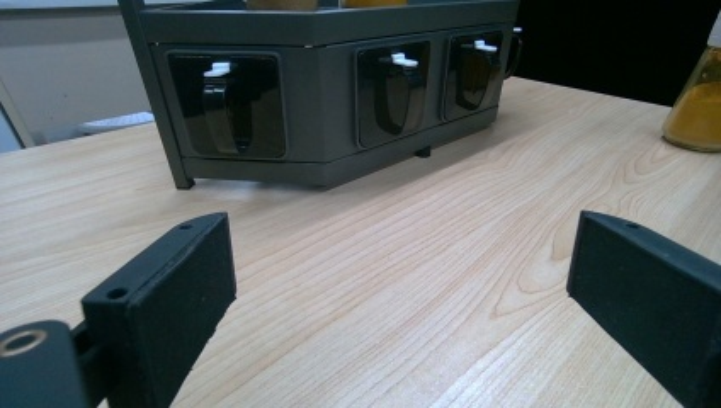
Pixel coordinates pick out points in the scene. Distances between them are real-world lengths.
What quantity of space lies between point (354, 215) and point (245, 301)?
11.5cm

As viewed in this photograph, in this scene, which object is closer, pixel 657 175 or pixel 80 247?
pixel 80 247

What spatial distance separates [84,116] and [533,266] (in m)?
1.556

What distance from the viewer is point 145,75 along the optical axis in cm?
27.9

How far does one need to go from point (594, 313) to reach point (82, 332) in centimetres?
11.1

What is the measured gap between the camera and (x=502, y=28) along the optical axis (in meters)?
0.379

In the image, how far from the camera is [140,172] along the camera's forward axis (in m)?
0.368

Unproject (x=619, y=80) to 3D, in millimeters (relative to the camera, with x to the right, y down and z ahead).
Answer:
(620, -297, 878)

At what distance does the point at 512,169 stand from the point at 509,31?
0.490 feet

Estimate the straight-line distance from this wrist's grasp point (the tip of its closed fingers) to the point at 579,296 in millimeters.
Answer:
54

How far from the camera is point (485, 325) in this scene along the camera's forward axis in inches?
7.99

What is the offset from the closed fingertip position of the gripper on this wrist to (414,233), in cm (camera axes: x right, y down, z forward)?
(3.0, 1.4, 16.4)

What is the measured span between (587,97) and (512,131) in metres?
0.250

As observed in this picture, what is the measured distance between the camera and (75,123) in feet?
4.230

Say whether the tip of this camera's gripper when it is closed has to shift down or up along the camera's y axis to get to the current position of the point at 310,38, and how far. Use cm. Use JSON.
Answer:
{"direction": "up", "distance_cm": 12.3}

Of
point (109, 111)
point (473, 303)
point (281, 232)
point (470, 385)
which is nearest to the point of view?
point (470, 385)

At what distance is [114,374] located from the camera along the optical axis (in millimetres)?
60

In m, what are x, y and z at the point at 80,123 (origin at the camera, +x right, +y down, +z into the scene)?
(-0.993, -0.289, 1.298)

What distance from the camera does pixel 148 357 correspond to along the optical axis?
0.061 meters

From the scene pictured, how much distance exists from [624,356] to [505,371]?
0.209 ft

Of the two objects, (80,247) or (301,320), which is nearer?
(301,320)

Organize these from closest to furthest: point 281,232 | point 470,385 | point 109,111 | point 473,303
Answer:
point 470,385
point 473,303
point 281,232
point 109,111

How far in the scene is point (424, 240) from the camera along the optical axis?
271 millimetres

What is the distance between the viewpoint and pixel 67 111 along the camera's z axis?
4.132ft

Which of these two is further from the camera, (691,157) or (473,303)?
(691,157)

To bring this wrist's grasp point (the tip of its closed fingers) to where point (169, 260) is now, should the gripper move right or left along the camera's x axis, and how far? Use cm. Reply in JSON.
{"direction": "left", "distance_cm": 4.7}

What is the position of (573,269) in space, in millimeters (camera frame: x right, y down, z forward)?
(59, 18, 102)
